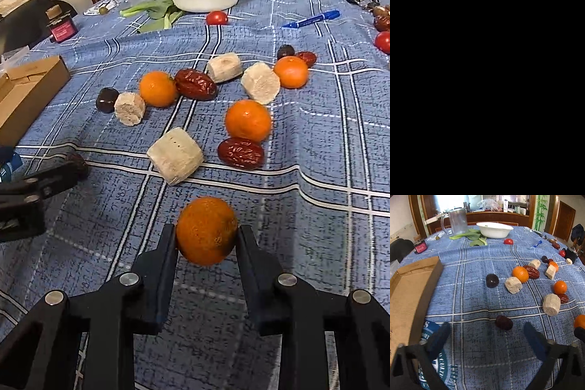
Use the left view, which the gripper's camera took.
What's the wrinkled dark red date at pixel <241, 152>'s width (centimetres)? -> 2.0 cm
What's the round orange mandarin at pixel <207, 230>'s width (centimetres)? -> 2.7 cm
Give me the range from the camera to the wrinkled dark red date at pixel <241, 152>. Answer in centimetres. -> 16.8 cm
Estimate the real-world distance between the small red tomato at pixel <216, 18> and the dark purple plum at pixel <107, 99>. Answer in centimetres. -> 19.5 cm
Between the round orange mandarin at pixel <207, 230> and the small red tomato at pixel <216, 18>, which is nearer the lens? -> the round orange mandarin
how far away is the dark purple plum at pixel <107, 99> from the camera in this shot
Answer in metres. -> 0.236 m
